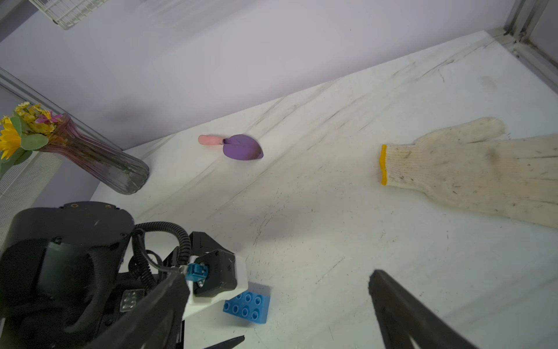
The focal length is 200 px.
Which of the purple trowel or the blue brick at (248, 306) would a ball rolled straight from the camera at constant speed hit first, if aimed at each in turn? -> the blue brick
If a portrait-mode effect kept the foreground crisp and blurred the background, which of the purple trowel or the blue brick at (248, 306) would end up blurrier? -> the purple trowel
Which of the gripper's sides, right or left, faces away from the purple trowel from the wrist camera's view? -> right
Swiping the purple trowel toward the gripper: left or right, from the camera's view? -> right
If a printer prints this photo starting from its top edge, which of the purple trowel or the blue brick at (248, 306) gets printed first? -> the purple trowel
